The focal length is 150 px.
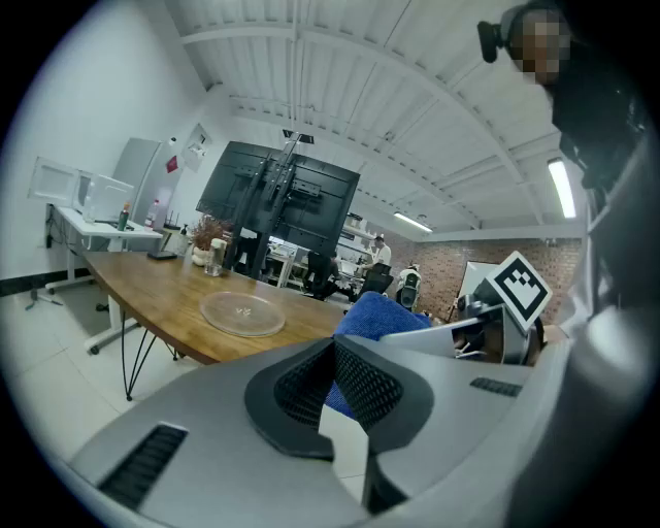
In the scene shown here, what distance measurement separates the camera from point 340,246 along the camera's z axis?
4.06 m

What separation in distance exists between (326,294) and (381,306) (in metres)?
2.83

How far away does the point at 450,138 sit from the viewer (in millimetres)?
1435

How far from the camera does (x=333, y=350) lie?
97 millimetres

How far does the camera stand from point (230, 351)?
0.26m

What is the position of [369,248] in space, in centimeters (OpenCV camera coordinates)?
(99.5, -40.5, 407.5)

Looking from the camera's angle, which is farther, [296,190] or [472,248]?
[472,248]

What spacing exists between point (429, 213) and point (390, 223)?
109.9cm

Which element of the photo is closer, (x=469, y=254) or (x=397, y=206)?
(x=469, y=254)

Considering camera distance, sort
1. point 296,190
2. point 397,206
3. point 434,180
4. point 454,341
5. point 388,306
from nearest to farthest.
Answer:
1. point 454,341
2. point 388,306
3. point 296,190
4. point 434,180
5. point 397,206

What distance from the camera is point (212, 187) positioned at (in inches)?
40.51

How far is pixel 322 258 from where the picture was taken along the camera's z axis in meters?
2.74

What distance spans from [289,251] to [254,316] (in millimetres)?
2628

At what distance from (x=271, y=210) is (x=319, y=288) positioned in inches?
78.43

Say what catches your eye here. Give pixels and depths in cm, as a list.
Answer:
- plate (243,311): 42.6 cm
- cloth (381,314): 17.6 cm

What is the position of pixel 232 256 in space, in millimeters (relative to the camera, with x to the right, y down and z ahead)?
(-675, -47, 949)

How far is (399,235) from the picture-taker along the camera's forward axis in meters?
4.40

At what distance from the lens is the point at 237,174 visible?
0.96 metres
